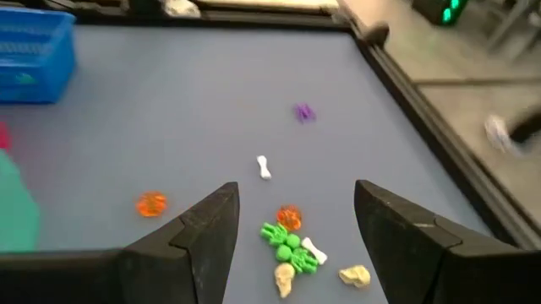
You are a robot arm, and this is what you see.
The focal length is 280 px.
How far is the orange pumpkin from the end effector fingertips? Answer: Around 0.182 metres, I'd say.
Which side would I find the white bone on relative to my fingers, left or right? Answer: left
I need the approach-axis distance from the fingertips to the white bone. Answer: About 0.171 metres, forward only.
